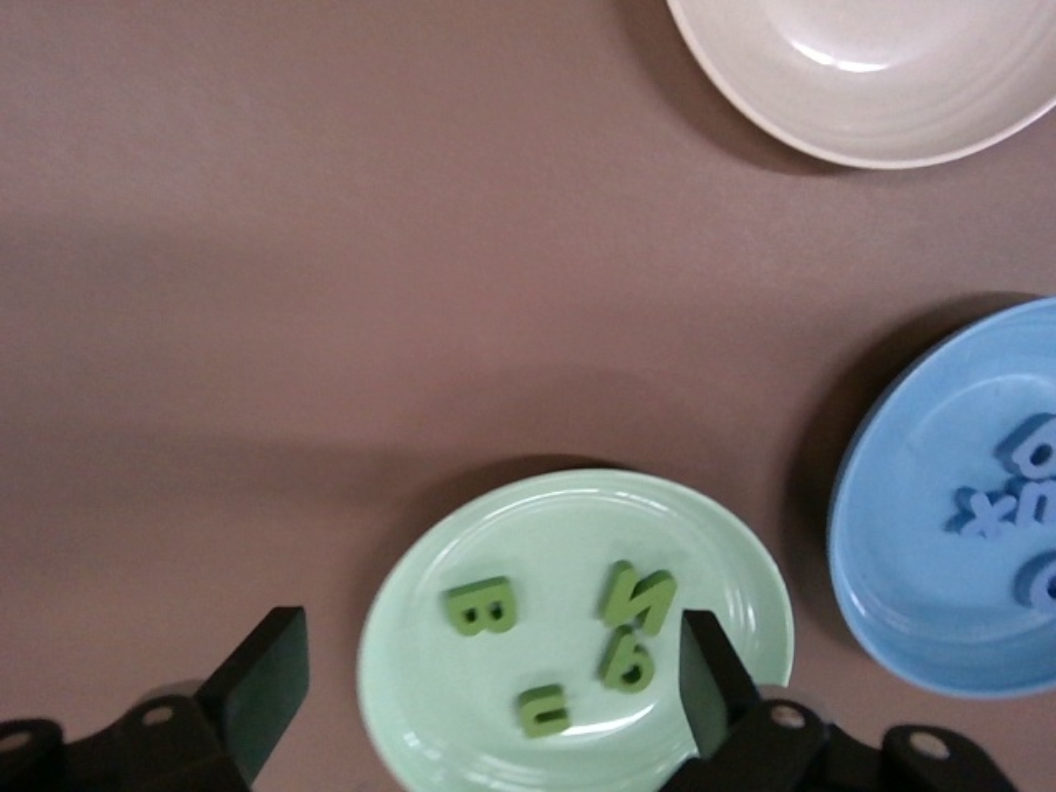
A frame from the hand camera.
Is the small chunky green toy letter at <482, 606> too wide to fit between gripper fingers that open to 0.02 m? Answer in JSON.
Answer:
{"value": true}
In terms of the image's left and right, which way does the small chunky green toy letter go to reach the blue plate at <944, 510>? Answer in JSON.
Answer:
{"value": "right"}
